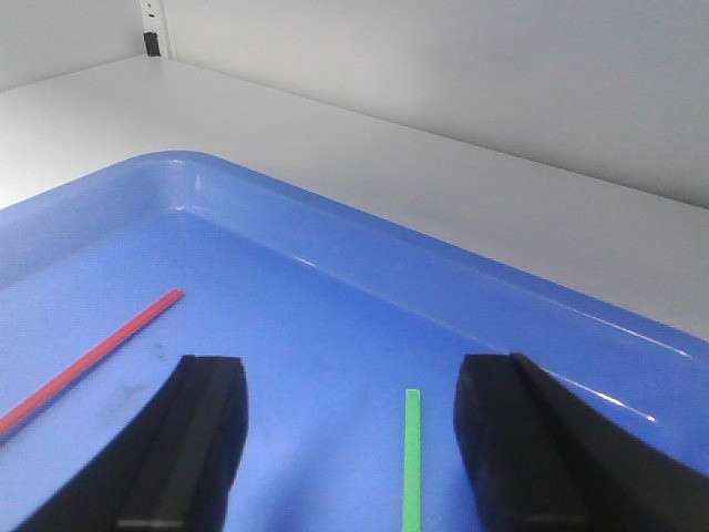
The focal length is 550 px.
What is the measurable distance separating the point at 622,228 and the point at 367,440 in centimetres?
21.2

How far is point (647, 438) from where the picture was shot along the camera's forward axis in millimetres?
203

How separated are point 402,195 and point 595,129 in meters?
0.141

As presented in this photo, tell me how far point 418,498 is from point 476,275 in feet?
0.320

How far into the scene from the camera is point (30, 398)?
206 mm

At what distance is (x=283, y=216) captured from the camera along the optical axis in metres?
0.286

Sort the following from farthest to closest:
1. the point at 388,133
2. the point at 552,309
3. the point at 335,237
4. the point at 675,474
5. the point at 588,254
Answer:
the point at 388,133 → the point at 588,254 → the point at 335,237 → the point at 552,309 → the point at 675,474

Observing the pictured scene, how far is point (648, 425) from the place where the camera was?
0.207 meters

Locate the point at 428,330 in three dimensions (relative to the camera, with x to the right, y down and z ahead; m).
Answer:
(0.033, 0.037, 0.247)

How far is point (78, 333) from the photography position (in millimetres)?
236

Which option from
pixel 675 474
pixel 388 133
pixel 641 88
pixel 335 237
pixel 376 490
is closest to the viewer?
pixel 675 474

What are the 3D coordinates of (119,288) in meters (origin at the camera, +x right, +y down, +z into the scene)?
(-0.111, 0.019, 0.260)

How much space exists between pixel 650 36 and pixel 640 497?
33.7 cm

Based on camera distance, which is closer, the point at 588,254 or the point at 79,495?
the point at 79,495

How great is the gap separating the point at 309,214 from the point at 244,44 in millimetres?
306

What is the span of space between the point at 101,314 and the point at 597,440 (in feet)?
0.736

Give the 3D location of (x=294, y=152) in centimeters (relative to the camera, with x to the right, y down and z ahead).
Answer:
(-4.4, -7.0, 39.9)

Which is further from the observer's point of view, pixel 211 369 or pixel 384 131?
pixel 384 131

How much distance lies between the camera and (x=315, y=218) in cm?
27.7

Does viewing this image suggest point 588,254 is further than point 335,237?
Yes

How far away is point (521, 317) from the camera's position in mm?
233

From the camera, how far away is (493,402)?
92 mm

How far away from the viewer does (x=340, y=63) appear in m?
0.463
